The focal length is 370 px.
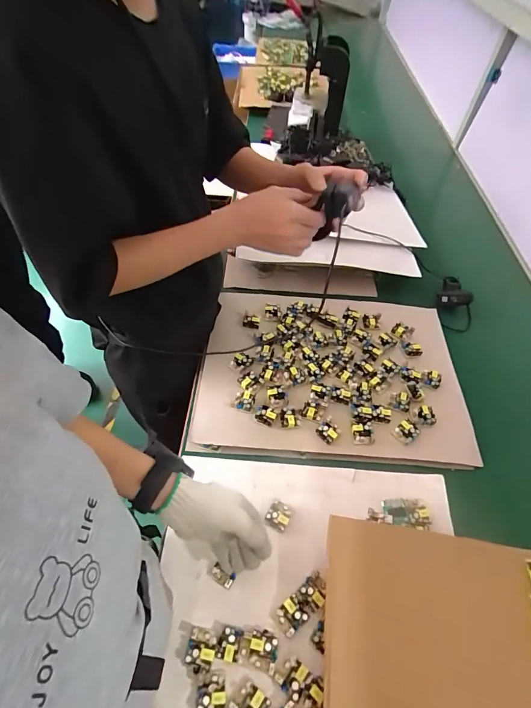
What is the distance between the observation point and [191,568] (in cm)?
49.0

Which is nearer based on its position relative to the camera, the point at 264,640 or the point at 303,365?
the point at 264,640

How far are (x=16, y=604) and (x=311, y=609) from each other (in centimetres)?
38.0

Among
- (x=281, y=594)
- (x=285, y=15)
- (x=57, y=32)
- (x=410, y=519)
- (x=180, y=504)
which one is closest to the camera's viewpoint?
(x=57, y=32)

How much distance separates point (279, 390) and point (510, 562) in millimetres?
403

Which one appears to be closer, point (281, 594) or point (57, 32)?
point (57, 32)

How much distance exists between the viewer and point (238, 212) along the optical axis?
1.472ft

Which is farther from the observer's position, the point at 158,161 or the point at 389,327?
the point at 389,327

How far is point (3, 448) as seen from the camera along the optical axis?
0.712 ft

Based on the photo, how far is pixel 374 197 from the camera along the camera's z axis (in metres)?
1.017

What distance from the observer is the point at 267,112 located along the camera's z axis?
143.1 cm

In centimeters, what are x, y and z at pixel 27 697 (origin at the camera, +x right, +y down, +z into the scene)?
(-12.5, 18.1, 19.3)

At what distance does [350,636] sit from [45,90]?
2.212ft

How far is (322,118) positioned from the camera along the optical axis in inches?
49.95

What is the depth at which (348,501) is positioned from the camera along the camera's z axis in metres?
0.555

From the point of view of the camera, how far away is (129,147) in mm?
379

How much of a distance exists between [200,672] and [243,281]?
694 mm

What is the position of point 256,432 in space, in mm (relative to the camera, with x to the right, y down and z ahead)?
(-15, 130, 605)

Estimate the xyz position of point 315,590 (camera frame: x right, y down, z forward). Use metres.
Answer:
(0.066, 0.309, 0.479)

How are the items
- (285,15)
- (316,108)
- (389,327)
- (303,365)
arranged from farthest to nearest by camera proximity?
(285,15) > (316,108) > (389,327) > (303,365)

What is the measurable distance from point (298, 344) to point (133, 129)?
0.444m

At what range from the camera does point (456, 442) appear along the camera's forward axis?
62.1 centimetres

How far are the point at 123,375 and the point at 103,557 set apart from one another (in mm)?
469
